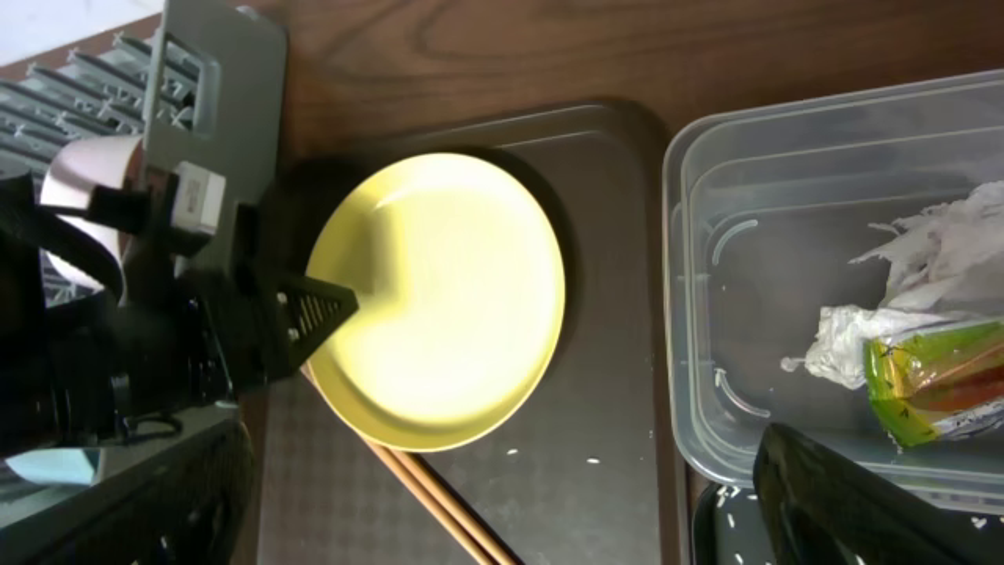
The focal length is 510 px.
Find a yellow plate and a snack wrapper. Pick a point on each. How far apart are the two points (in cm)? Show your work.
Yellow plate: at (436, 242), depth ≈ 33.8 cm
Snack wrapper: at (932, 366), depth ≈ 21.0 cm
Offset in the image plane ≈ 23.0 cm
Depth offset = 33.8 − 21.0 = 12.8 cm
Distance = √(offset in the image plane² + depth offset²) = √(23.0² + 12.8²) = 26.3 cm
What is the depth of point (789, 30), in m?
0.281
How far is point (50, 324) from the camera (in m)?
0.216
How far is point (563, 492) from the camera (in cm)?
28.3
